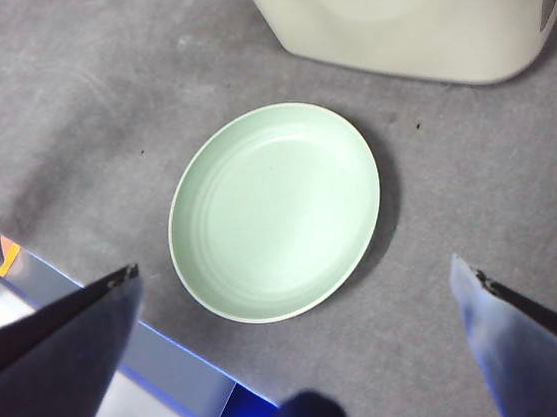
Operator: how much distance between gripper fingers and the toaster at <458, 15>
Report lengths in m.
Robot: 0.240 m.
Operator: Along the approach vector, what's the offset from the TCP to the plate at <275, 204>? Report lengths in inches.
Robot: 10.1 in.
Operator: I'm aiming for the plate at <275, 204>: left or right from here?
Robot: Left.
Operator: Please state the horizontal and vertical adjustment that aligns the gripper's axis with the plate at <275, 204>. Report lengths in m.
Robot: Left by 0.023 m and down by 0.087 m.
